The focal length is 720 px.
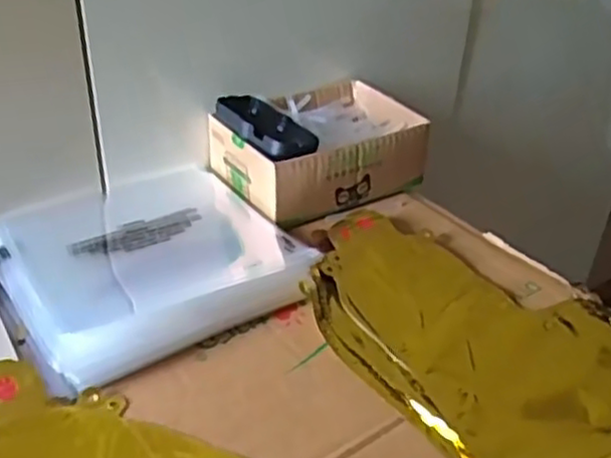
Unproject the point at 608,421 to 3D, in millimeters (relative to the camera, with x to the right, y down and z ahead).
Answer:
(210, 133, 498)

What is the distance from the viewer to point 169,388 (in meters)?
0.509

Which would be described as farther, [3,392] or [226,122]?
[226,122]

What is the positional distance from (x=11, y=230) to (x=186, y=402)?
0.792ft

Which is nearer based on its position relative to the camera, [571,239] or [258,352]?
[258,352]

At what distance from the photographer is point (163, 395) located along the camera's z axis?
0.503 meters

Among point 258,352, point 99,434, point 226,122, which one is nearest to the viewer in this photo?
point 99,434

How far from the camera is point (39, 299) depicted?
1.794ft

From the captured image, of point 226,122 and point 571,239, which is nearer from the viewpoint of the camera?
point 226,122

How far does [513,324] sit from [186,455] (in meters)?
0.274

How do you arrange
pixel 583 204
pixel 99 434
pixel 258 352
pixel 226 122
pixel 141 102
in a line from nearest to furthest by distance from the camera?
pixel 99 434, pixel 258 352, pixel 226 122, pixel 141 102, pixel 583 204

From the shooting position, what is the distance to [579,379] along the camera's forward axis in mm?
529

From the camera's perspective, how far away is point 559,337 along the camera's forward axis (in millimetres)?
556

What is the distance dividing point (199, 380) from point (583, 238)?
1087 millimetres

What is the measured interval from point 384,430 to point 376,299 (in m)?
0.131

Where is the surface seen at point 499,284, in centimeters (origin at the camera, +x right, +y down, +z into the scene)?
(17.0, 4.9, 62.8)

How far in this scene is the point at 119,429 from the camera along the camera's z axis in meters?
0.468

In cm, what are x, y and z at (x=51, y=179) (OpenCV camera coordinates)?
(-26.5, -5.2, 75.3)

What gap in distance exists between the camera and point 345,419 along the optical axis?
19.14 inches

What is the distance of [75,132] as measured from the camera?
753 mm

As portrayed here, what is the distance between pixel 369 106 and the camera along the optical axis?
0.783m

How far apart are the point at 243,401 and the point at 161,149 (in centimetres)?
39.1

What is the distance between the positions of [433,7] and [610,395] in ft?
1.649
